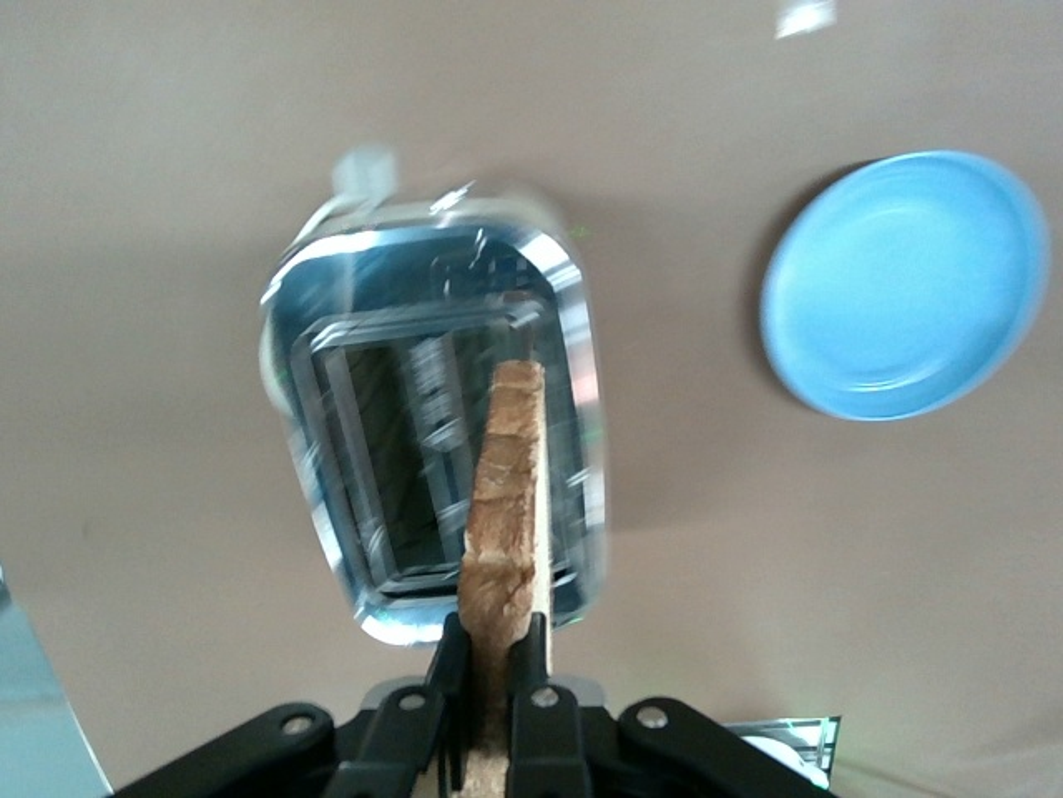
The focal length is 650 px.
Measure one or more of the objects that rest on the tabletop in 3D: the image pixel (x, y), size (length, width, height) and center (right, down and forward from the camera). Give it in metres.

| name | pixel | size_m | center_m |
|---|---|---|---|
| blue plate | [907, 281] | [0.196, 0.195, 0.022] | [0.271, -0.079, 0.474] |

